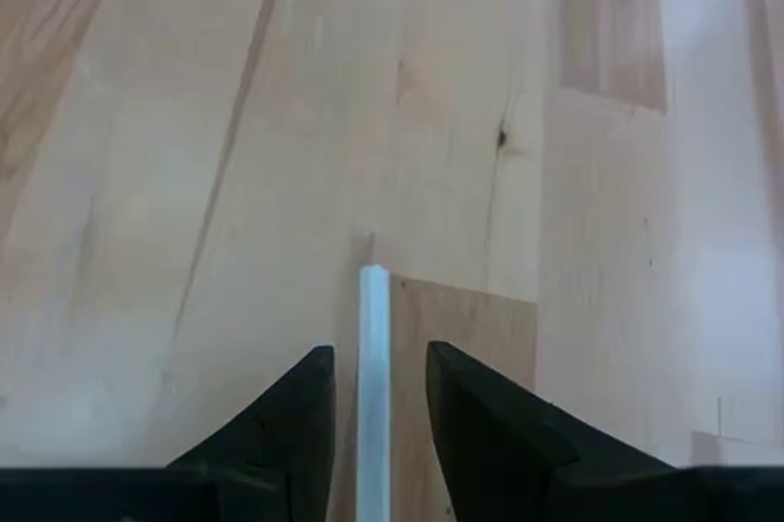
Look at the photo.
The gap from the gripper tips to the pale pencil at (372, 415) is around 1.5 cm.
